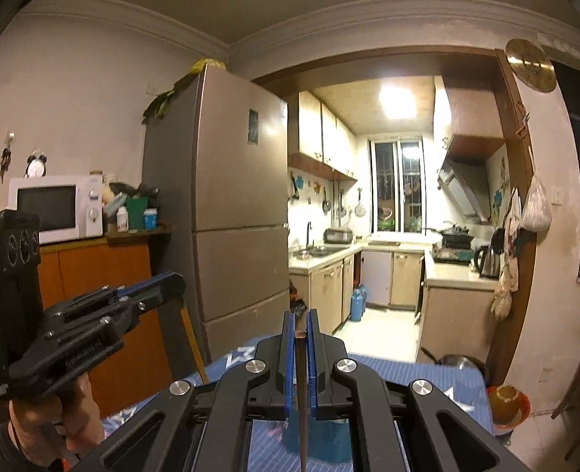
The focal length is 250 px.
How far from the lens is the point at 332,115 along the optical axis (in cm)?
245.3

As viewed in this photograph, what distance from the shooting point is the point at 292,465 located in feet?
0.971

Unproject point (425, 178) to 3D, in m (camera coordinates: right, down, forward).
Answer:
(1.821, -0.810, 2.947)

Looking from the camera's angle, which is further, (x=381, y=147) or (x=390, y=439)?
(x=381, y=147)

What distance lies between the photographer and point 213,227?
907mm

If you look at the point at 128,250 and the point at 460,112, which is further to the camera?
the point at 460,112

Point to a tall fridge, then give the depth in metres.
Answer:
(235,227), 0.998 metres

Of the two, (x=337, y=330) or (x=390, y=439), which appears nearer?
(x=390, y=439)

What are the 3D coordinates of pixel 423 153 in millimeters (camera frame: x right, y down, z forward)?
(1808, -1161, 2908)

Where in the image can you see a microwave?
(54, 207)

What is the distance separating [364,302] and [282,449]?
8.270ft

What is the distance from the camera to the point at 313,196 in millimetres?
2973

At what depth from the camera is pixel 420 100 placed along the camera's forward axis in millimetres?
1938

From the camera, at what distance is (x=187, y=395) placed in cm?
6.2

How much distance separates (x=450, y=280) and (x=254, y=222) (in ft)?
3.746

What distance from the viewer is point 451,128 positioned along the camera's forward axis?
3.805 feet

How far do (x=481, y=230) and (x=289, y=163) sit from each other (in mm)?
1887

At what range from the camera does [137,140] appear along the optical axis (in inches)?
44.79

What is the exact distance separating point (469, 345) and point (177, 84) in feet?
7.080
